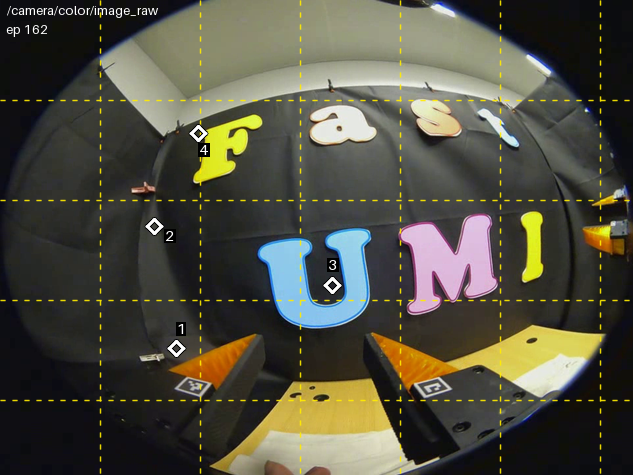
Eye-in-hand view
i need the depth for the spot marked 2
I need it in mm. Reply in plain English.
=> Somewhere near 618 millimetres.
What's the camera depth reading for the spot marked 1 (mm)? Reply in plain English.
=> Estimated at 576 millimetres.
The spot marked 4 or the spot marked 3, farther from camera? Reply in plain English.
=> The spot marked 4, it's more distant.
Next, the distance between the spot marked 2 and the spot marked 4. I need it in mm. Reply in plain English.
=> It comes to 444 millimetres.
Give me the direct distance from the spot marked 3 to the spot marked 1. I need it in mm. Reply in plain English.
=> Looks like 680 millimetres.
